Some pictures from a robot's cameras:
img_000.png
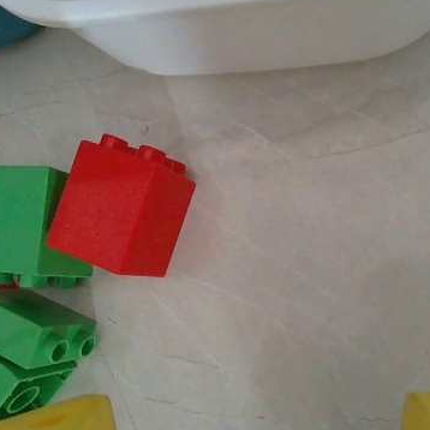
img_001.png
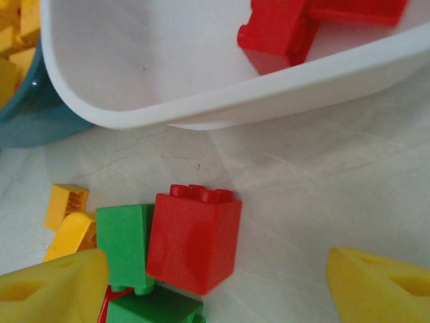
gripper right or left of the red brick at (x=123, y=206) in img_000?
Right

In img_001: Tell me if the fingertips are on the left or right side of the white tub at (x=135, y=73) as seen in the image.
Right

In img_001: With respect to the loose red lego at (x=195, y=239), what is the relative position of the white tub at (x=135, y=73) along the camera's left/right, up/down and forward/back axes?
Left by 3.5 centimeters / up by 8.1 centimeters / forward by 3.3 centimeters

